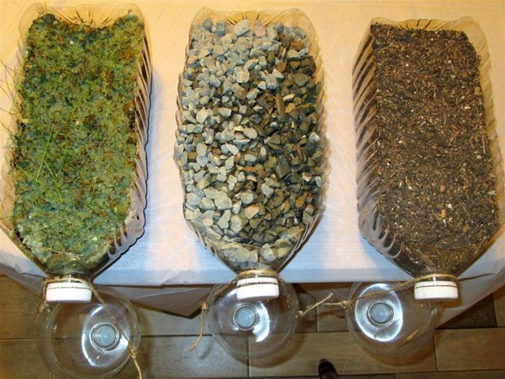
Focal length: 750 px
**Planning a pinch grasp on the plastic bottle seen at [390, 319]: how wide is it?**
The breadth of the plastic bottle seen at [390, 319] is about 10.0 centimeters.

